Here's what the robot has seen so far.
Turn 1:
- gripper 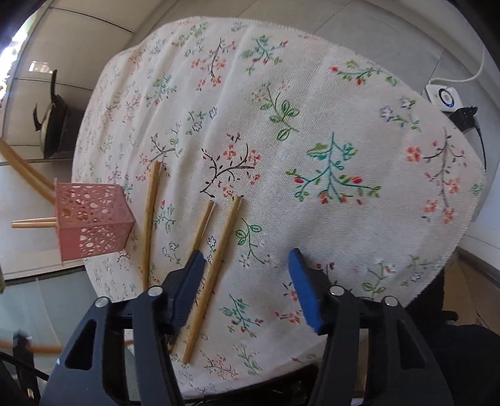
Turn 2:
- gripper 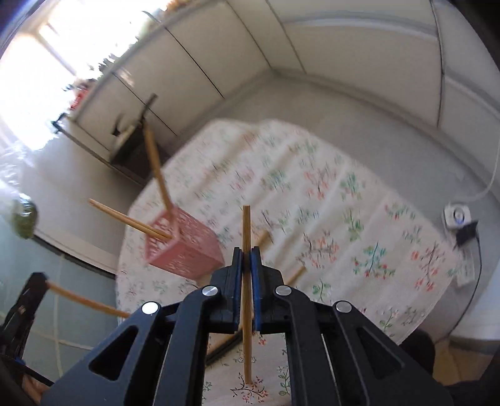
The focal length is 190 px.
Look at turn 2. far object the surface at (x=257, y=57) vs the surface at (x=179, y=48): surface at (x=257, y=57)
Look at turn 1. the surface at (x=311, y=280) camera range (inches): 3.3
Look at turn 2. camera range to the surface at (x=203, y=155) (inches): 18.7
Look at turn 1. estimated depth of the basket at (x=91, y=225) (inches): 6.1
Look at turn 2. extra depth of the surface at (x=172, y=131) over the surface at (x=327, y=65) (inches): 20.7
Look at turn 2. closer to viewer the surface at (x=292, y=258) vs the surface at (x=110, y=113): surface at (x=292, y=258)
